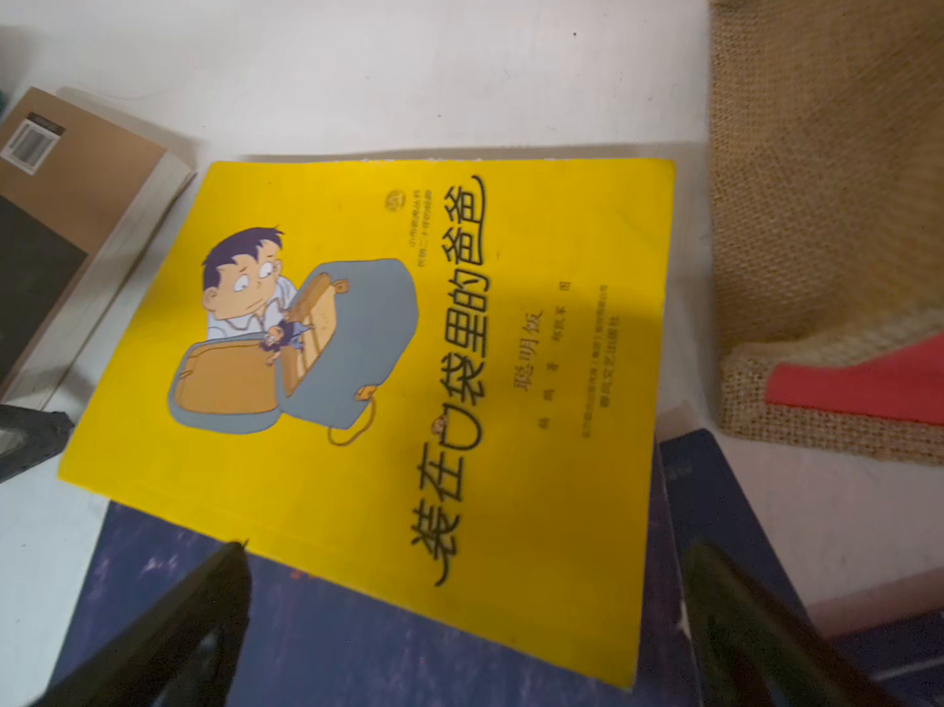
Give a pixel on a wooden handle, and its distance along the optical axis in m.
No wooden handle in view.
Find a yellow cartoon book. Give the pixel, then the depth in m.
<431, 358>, 0.15m
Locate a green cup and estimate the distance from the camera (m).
Not in the image.
